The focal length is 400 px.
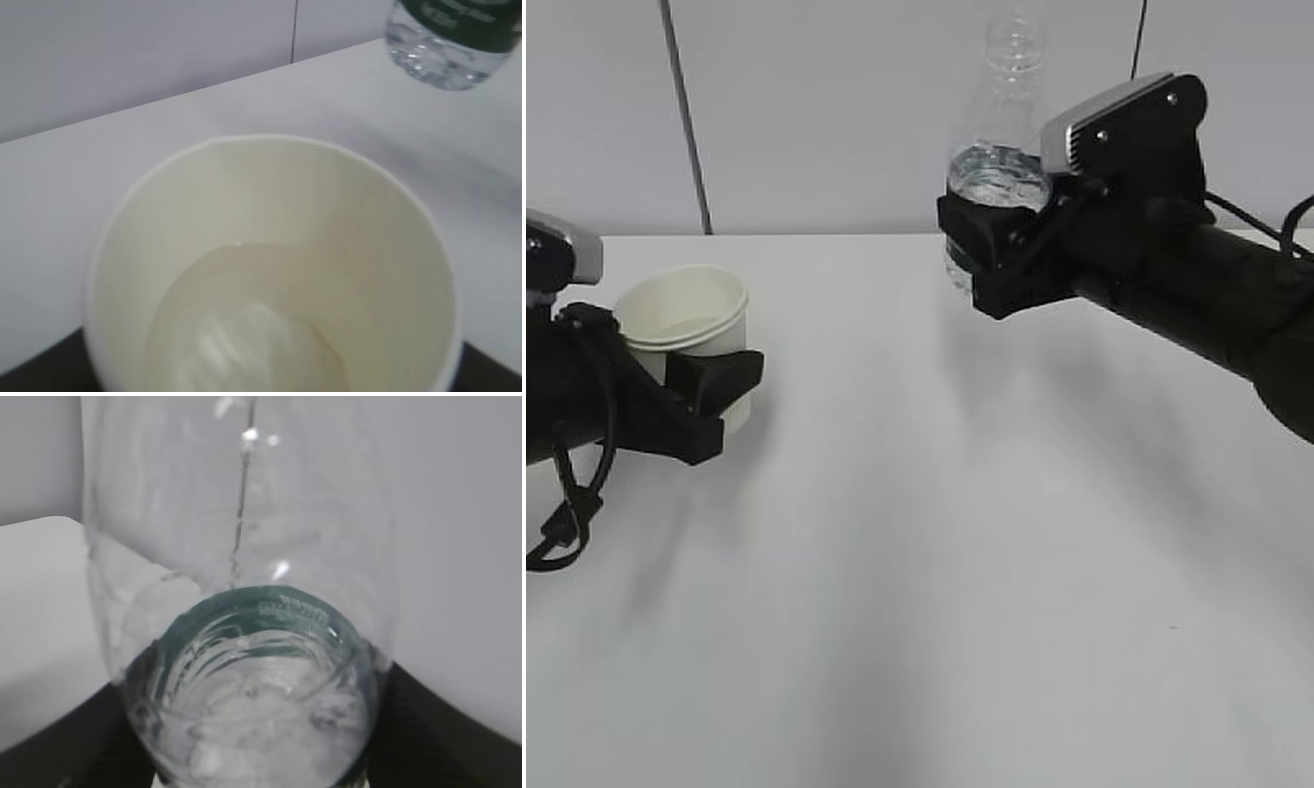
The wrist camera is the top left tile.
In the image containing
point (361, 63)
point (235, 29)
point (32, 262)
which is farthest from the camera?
point (361, 63)

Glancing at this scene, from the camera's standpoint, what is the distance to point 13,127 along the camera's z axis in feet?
1.187

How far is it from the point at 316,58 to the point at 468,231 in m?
0.319

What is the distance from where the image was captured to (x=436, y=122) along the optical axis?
1.379ft

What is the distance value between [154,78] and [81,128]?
0.303ft

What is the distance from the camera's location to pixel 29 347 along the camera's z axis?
210 millimetres

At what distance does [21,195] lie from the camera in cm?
30.0

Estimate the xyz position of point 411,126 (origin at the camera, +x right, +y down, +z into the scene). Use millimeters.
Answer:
(153, -57, 410)

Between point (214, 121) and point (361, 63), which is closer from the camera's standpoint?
point (214, 121)

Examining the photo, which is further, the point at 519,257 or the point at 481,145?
the point at 481,145

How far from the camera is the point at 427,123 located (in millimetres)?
417

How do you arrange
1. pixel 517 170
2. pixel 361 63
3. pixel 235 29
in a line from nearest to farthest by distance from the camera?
pixel 517 170
pixel 235 29
pixel 361 63

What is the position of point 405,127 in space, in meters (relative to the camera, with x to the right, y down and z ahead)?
(0.146, -0.056, 0.408)

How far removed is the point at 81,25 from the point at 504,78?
0.496 metres

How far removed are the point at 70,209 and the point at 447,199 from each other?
0.287 m

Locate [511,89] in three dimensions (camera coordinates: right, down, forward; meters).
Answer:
(0.306, -0.114, 0.495)

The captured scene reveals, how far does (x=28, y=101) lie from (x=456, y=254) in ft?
1.207

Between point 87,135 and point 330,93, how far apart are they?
0.855 feet

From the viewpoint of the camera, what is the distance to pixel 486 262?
0.899ft

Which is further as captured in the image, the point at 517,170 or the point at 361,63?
the point at 361,63

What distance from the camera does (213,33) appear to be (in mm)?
433

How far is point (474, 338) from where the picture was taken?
8.96 inches

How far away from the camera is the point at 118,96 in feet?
1.331
